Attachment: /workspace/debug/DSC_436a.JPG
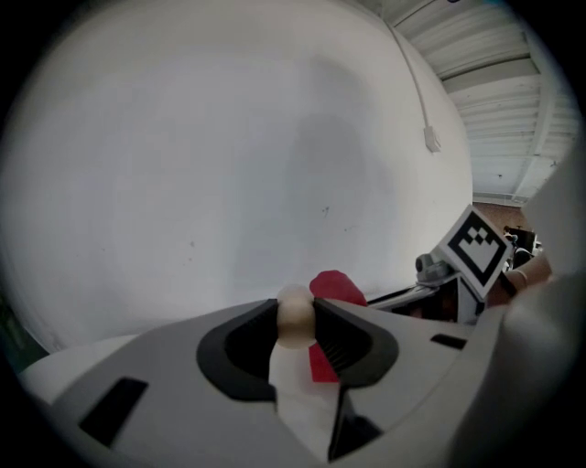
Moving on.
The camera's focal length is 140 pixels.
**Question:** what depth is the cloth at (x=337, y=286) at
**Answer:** About 16.8 cm

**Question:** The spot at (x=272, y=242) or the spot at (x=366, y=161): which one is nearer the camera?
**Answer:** The spot at (x=272, y=242)

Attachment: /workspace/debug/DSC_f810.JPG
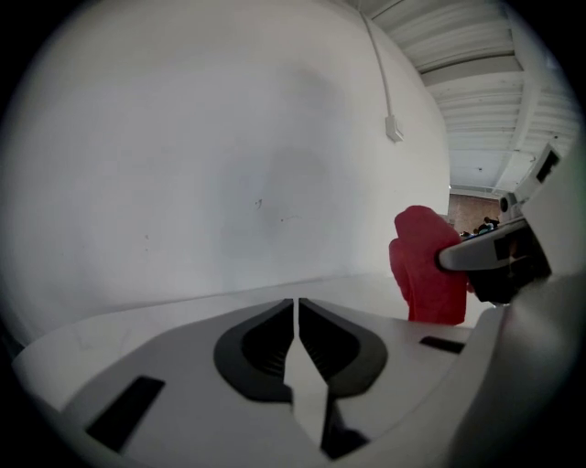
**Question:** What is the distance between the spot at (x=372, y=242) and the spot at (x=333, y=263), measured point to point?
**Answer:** About 19.5 cm

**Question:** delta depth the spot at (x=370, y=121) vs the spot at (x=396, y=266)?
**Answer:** About 22.5 cm

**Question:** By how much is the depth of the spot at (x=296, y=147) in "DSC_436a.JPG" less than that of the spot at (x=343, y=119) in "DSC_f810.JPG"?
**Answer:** 10.2 cm

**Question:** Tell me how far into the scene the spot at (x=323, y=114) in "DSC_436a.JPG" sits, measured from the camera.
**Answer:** About 22.4 cm

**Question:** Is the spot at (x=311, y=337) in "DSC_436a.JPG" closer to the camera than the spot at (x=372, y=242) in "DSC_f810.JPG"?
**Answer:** Yes

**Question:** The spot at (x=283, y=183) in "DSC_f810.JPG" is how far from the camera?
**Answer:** About 29.8 cm

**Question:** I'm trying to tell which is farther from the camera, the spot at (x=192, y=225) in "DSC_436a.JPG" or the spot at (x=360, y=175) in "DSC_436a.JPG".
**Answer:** The spot at (x=360, y=175) in "DSC_436a.JPG"

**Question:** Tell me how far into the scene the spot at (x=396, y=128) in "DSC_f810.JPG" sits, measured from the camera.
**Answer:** About 37.4 cm

